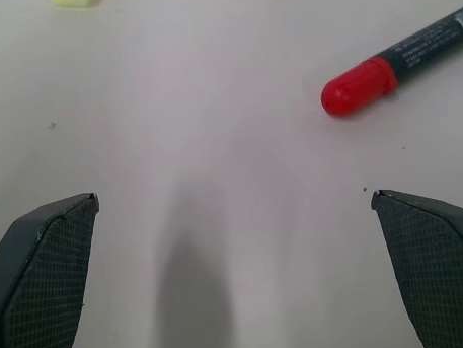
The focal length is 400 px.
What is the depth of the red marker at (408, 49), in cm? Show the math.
Actual size ≈ 1.5 cm
Edge pixels: (403, 39), (419, 69)
Size in the image = √((419 - 403)² + (69 - 39)²) = 34 px
Distance = focal length × actual size / size in the image = 400 × 1.5 / 34 = 17.6 cm
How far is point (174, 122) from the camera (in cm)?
16.6
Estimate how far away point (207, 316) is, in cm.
12.2
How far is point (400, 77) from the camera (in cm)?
16.7
